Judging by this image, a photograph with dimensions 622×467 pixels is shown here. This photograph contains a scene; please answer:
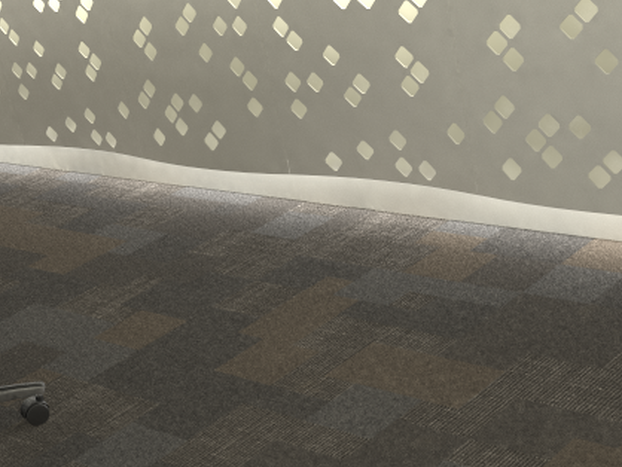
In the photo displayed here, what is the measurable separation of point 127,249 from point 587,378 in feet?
4.82

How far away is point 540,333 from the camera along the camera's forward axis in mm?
2557

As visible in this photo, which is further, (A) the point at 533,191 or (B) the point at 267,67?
(B) the point at 267,67

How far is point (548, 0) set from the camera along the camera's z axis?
270 cm

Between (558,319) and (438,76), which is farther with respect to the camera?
(438,76)

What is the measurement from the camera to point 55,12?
382cm

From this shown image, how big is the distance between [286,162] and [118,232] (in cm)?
52

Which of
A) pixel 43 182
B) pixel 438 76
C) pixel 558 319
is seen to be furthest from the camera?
pixel 43 182

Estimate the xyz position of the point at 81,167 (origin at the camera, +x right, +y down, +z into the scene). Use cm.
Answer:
(-73, -21, 419)

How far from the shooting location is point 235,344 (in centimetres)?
277

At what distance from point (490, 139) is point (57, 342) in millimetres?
1070

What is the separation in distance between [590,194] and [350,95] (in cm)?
73

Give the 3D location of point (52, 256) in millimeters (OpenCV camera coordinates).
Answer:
(-688, 61, 3501)

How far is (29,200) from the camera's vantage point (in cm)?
403

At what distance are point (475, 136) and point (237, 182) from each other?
3.07 feet

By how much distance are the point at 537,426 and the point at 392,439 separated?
0.82 feet

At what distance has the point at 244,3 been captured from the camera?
3.29 metres

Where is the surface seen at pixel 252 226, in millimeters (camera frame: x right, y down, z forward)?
(-153, -17, 3423)

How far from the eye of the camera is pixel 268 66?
3320 millimetres

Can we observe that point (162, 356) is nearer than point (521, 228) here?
Yes

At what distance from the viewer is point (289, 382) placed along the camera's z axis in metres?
2.56

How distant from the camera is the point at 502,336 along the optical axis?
2575 millimetres

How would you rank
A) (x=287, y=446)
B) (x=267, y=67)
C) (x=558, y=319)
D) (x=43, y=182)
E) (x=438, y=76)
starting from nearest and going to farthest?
(x=287, y=446)
(x=558, y=319)
(x=438, y=76)
(x=267, y=67)
(x=43, y=182)
